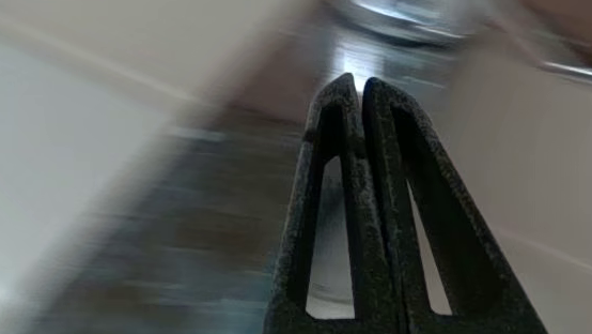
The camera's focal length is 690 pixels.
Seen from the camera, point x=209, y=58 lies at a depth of 11.3 inches.
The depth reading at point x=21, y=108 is 12.0 inches.
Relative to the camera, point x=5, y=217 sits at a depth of 10.4 inches.
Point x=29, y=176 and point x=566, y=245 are 8.3 inches apart.
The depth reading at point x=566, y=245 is 9.5 inches.
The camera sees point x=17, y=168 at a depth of 11.1 inches.
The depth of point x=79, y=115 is 12.0 inches.
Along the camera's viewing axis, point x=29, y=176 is 11.0 inches out.
